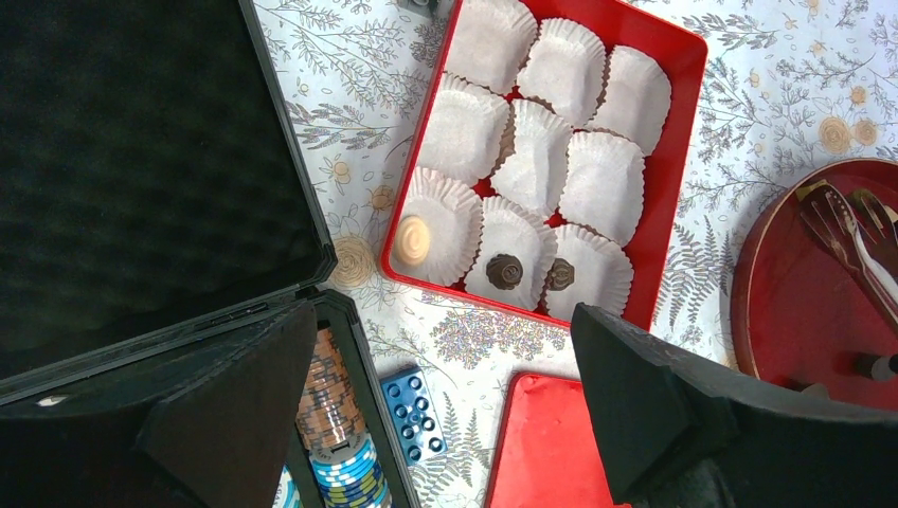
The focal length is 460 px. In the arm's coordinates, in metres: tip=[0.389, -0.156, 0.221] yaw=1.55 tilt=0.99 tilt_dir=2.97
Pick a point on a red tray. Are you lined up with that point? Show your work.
Red tray: at (628, 26)
Where the gripper would land, going straight down: (385, 308)
Offset right in the image ≈ 0.187 m
Offset up in the image ≈ 0.228 m
Image right, in the arm's axes = (cos(yaw), sin(yaw)) = (cos(1.55), sin(1.55)) = (0.021, 1.000)
Image up, in the arm's axes = (-sin(yaw), cos(yaw)) = (-1.000, 0.021)
Move = offset right · image right + offset up · image up = 0.187 · (0.021, 1.000) + 0.228 · (-1.000, 0.021) = (-0.224, 0.192) m
Goal = tip + move = (0.389, -0.156) + (-0.224, 0.192) = (0.165, 0.036) m
Distance to move = √((-0.224)² + 0.192²) = 0.295 m
Lined up (within 0.02 m)? 0.295 ≥ 0.02, so no
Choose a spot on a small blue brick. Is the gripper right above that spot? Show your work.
Small blue brick: at (410, 402)
Where the gripper would land, going straight down: (385, 308)
Offset right in the image ≈ 0.017 m
Offset up in the image ≈ -0.069 m
Image right, in the arm's axes = (cos(yaw), sin(yaw)) = (cos(1.55), sin(1.55)) = (0.021, 1.000)
Image up, in the arm's axes = (-sin(yaw), cos(yaw)) = (-1.000, 0.021)
Move = offset right · image right + offset up · image up = 0.017 · (0.021, 1.000) + (-0.069) · (-1.000, 0.021) = (0.069, 0.016) m
Goal = tip + move = (0.389, -0.156) + (0.069, 0.016) = (0.458, -0.140) m
Distance to move = √(0.069² + 0.016²) = 0.071 m
Lined up (within 0.02 m)? 0.071 ≥ 0.02, so no
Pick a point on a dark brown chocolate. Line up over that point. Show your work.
Dark brown chocolate: at (503, 267)
Where the gripper would land, going straight down: (385, 308)
Offset right in the image ≈ 0.087 m
Offset up in the image ≈ 0.032 m
Image right, in the arm's axes = (cos(yaw), sin(yaw)) = (cos(1.55), sin(1.55)) = (0.021, 1.000)
Image up, in the arm's axes = (-sin(yaw), cos(yaw)) = (-1.000, 0.021)
Move = offset right · image right + offset up · image up = 0.087 · (0.021, 1.000) + 0.032 · (-1.000, 0.021) = (-0.030, 0.088) m
Goal = tip + move = (0.389, -0.156) + (-0.030, 0.088) = (0.359, -0.068) m
Distance to move = √((-0.030)² + 0.088²) = 0.093 m
Lined up before the move (within 0.02 m)? 0.093 ≥ 0.02, so no
